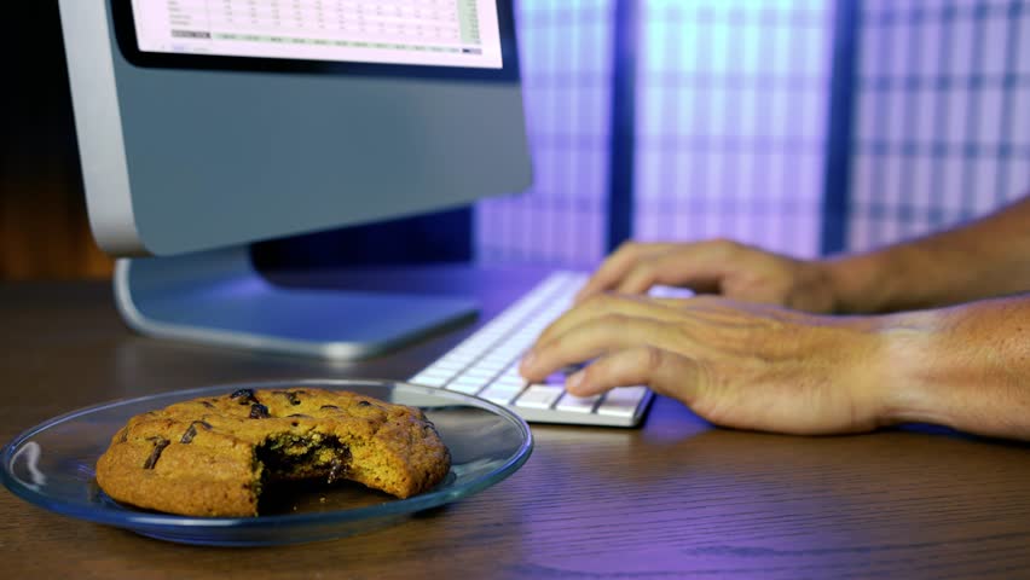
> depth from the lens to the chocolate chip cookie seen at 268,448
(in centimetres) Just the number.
46.6
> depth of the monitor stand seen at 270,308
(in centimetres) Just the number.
78.3
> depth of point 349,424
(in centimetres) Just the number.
47.3
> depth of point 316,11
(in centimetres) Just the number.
67.5
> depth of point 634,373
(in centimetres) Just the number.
58.0
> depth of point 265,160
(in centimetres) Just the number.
66.9
